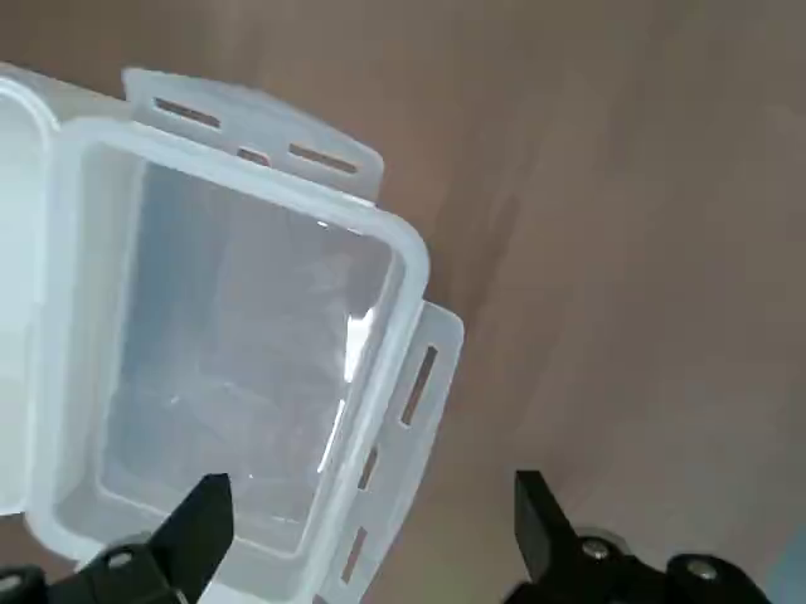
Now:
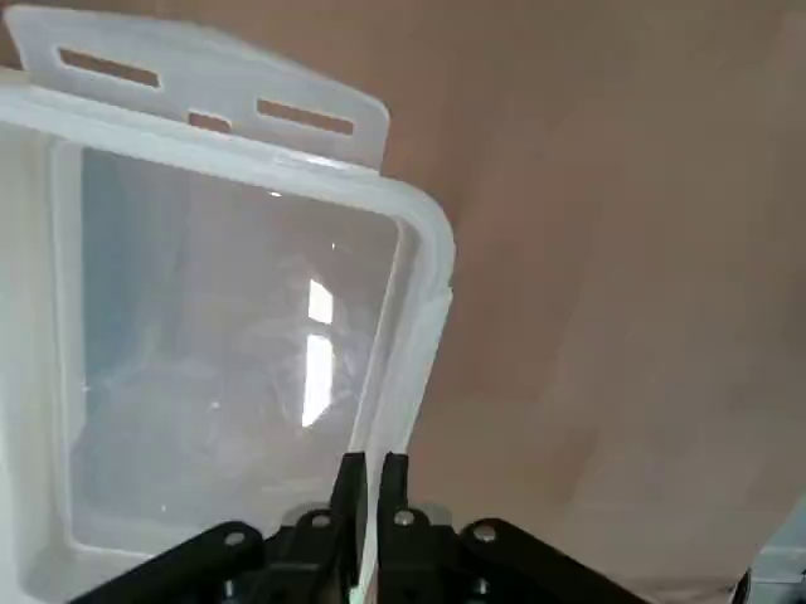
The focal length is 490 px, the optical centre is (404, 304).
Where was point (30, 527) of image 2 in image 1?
[62, 464]
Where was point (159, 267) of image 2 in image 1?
[194, 263]
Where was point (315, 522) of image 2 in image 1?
on the gripper
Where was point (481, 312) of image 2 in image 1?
[470, 336]
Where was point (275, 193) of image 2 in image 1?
[297, 213]
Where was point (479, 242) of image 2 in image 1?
[472, 272]
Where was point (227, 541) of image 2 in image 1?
on the gripper
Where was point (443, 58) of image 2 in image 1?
[454, 113]
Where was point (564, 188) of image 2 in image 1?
[553, 233]
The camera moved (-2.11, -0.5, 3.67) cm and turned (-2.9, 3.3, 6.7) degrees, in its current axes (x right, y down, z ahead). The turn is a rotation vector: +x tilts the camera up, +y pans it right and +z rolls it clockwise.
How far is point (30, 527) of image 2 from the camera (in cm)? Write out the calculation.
Match in image 1: (62, 464)
Lens distortion: small
Without the rotation = (62, 464) rotated by (2.9, -3.3, -6.7) degrees = (45, 484)
Disparity in y = 484 - 527 = -43 px
Pixels from centre = 484 - 304 = 180 px
Depth = (focal length * move down - pixels from centre * move ahead) / disparity = (490 * (-0.5) - 180 * 3.67) / (-43) = (-245 - 660.6) / (-43) = -905.6 / (-43) = 21.1 cm
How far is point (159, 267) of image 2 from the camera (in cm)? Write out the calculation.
Match in image 1: (194, 263)
Lens distortion: small
Without the rotation = (194, 263) rotated by (2.9, -3.3, -6.7) degrees = (154, 264)
Disparity in x = 154 - 159 = -5 px, too small to triangulate
Depth ~ 26.4 cm
